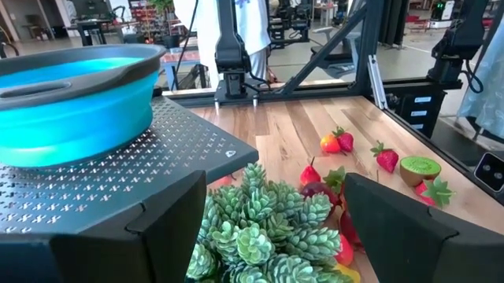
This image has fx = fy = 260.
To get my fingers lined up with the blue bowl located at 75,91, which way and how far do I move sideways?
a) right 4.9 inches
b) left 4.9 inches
b) left 4.9 inches
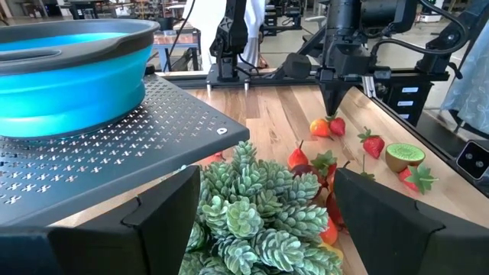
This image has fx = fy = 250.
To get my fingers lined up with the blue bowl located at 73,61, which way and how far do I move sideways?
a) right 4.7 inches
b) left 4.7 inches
b) left 4.7 inches
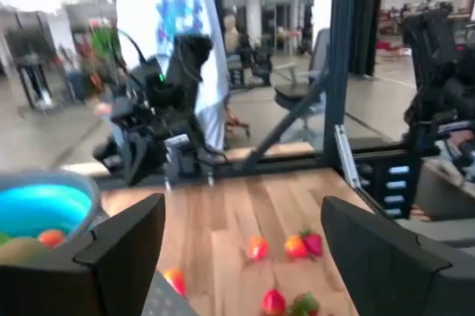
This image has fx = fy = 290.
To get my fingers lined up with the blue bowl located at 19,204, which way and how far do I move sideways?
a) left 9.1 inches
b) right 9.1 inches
a) left 9.1 inches
